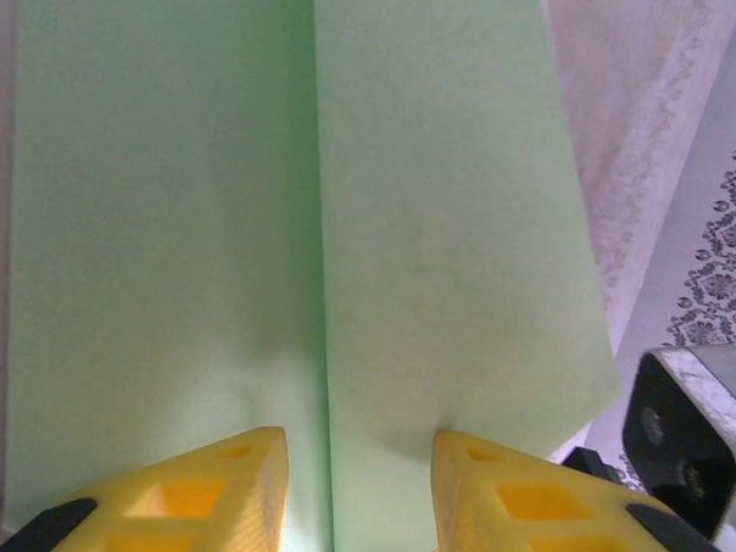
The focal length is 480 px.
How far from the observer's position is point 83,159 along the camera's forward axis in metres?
0.06

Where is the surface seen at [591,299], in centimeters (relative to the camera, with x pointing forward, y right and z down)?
(12.9, 6.0, 0.6)

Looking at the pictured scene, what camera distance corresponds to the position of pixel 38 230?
0.06 metres

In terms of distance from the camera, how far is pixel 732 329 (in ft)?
1.81

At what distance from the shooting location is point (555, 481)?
71 mm

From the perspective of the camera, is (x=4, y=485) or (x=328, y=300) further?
(x=328, y=300)

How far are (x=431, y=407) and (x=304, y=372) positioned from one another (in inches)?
1.15

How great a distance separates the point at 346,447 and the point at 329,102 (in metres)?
0.07

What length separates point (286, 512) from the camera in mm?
115

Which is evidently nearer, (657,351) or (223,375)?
(223,375)

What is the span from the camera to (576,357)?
126 mm

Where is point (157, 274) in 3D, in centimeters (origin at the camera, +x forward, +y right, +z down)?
(7.0, -3.1, 0.0)

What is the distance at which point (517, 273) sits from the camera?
0.377 ft

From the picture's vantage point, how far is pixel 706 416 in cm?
11.0

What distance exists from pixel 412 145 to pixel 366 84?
1.6 centimetres

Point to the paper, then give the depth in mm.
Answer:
(438, 226), 105 mm

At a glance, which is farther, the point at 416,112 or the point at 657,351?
the point at 657,351

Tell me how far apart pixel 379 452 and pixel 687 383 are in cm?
7.7
